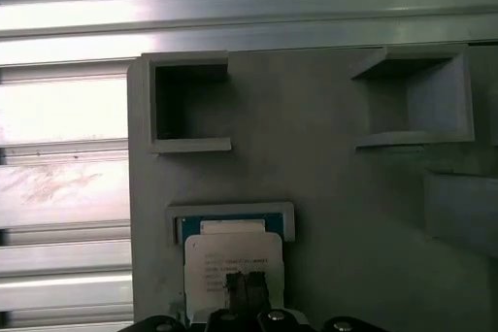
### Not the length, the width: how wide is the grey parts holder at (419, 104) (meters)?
approx. 0.046 meters

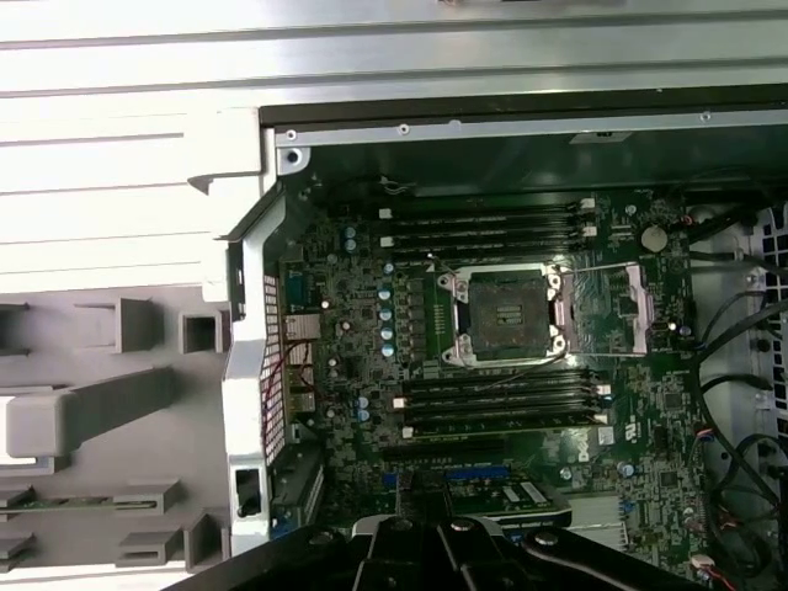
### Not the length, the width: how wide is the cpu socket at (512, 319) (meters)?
approx. 0.084 meters

